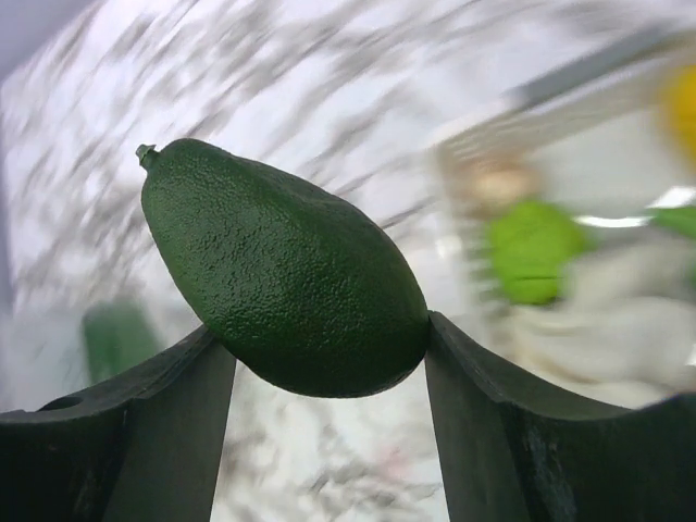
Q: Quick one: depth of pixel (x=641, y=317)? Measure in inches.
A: 8.5 inches
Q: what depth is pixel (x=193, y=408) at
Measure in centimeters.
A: 9.6 centimeters
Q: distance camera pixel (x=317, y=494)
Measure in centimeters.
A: 42.1 centimeters
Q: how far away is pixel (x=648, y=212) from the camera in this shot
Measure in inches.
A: 11.0 inches
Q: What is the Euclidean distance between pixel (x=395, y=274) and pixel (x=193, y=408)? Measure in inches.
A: 2.4 inches
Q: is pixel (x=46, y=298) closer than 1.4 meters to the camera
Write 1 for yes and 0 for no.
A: 1
